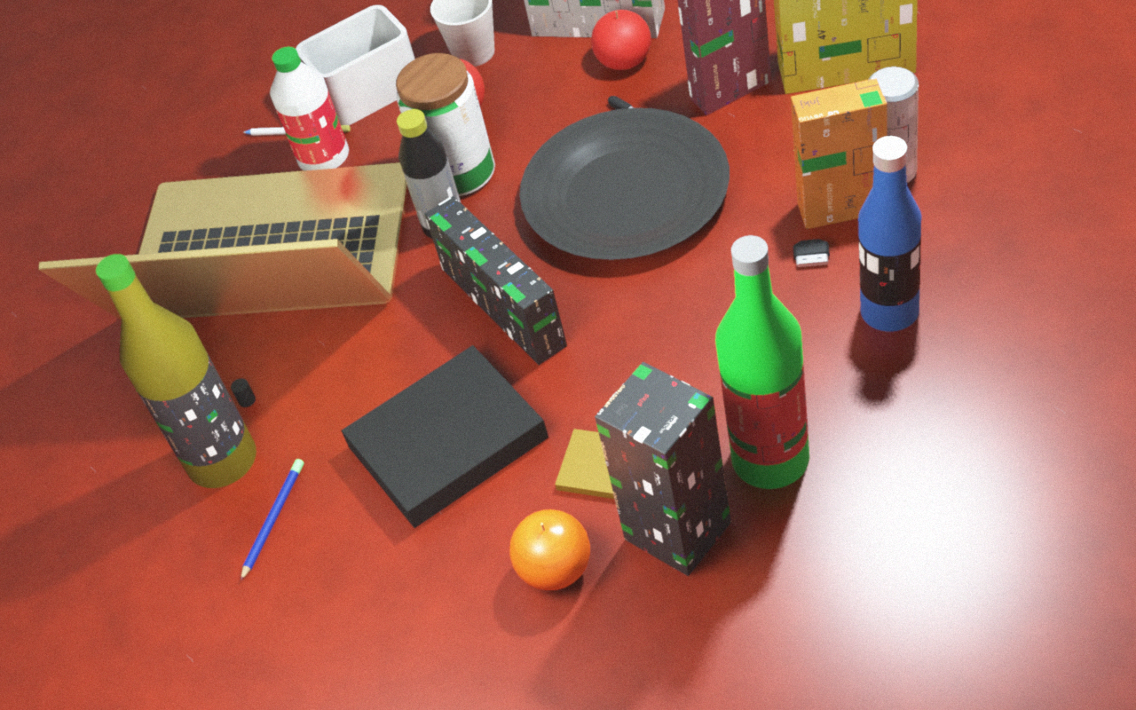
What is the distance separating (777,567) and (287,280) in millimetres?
594

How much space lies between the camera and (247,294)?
1.703 metres

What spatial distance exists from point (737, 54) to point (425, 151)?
38.9 centimetres

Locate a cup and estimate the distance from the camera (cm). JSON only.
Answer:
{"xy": [466, 28], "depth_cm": 192.0}

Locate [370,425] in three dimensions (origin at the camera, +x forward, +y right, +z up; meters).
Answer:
(1.603, -0.201, -0.072)

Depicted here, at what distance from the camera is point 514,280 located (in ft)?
5.294

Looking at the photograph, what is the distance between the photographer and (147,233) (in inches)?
73.34

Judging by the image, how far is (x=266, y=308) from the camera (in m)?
1.757

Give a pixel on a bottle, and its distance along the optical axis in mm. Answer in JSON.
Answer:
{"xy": [889, 243], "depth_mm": 1511}

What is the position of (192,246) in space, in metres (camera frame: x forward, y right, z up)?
(1.836, -0.438, 0.127)

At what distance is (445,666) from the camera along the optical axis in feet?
4.763

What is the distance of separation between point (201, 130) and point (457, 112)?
16.46 inches

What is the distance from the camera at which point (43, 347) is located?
1789mm

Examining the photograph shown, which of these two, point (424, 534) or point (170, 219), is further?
point (170, 219)

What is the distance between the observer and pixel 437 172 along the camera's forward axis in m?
1.722

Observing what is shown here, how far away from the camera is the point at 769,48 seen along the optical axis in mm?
1835

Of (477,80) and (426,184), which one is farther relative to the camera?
(477,80)

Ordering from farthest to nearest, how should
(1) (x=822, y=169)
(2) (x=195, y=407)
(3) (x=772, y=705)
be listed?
(1) (x=822, y=169) > (2) (x=195, y=407) > (3) (x=772, y=705)

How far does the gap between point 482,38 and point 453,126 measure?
0.240 meters
